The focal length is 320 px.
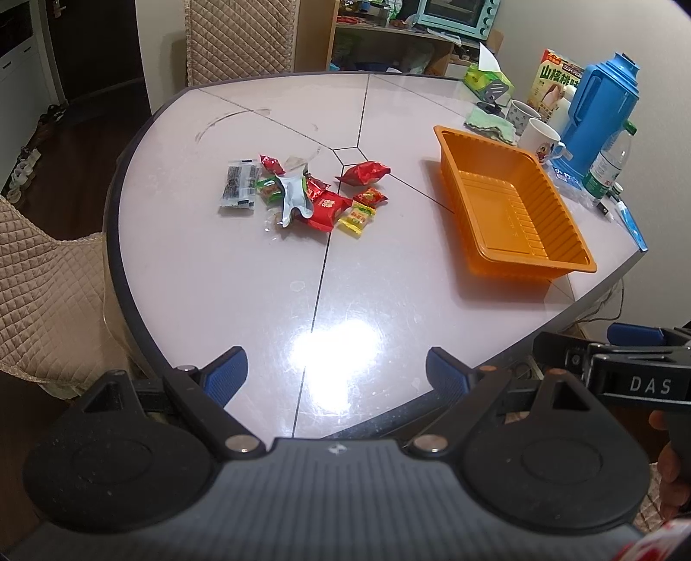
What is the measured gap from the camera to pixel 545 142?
1.772ft

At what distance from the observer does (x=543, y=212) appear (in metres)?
0.45

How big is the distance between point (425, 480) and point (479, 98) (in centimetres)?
100.7

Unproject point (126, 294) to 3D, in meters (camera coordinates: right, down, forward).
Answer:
(-0.241, 0.024, 0.311)

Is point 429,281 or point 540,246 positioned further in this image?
point 540,246

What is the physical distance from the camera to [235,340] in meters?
0.31

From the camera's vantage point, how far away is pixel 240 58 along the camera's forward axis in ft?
3.41

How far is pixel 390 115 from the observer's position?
1.984 feet

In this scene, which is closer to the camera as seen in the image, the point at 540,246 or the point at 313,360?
the point at 313,360

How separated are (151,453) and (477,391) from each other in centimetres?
8.3

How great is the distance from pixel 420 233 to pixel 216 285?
26.7 cm

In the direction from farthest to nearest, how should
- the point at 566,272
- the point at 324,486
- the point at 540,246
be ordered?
the point at 540,246 → the point at 566,272 → the point at 324,486

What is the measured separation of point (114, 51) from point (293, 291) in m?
2.99

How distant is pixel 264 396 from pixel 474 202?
416 millimetres

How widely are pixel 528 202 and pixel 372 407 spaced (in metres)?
0.45

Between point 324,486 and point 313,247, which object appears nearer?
point 324,486

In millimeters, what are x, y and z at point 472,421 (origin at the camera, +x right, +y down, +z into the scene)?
(32, 35, 65)

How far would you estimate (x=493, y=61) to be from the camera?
0.70m

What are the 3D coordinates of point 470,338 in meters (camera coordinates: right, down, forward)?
(0.152, 0.075, 0.342)

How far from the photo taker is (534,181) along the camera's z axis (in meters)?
0.48

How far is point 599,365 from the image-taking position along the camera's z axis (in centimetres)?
11.0

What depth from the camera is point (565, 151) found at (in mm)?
584

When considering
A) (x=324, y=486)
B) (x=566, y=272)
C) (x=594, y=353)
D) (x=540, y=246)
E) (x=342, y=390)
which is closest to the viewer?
(x=324, y=486)
